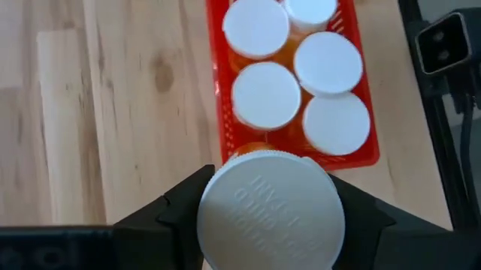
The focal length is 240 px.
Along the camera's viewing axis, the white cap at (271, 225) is 8 cm out.
